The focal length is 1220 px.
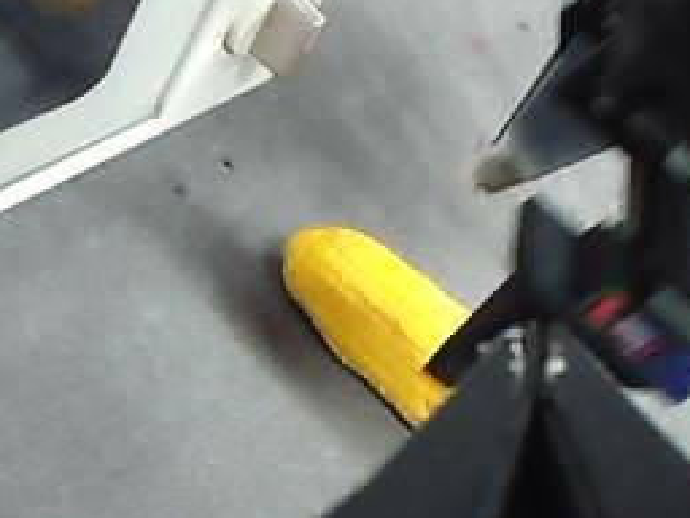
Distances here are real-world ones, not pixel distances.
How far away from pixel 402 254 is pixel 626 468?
38.4cm

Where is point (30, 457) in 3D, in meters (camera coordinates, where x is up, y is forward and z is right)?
(-0.057, 0.387, -0.090)

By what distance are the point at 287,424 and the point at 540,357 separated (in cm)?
30.8

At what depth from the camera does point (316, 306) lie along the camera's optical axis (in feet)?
1.42

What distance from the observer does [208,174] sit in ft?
1.53

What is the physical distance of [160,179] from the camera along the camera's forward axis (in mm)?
457

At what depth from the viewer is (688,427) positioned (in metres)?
0.49

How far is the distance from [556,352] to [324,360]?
0.32 m

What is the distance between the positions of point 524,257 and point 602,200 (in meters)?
0.21

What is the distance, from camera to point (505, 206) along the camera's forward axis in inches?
20.26

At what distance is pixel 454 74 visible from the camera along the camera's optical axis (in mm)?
548

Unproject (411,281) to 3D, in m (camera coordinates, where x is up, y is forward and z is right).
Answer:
(-0.008, 0.431, 0.023)

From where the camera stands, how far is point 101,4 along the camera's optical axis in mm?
339

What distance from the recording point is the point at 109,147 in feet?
1.38

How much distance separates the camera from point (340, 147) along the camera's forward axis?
1.633ft

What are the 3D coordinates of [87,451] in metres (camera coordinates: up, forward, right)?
(-0.057, 0.393, -0.075)
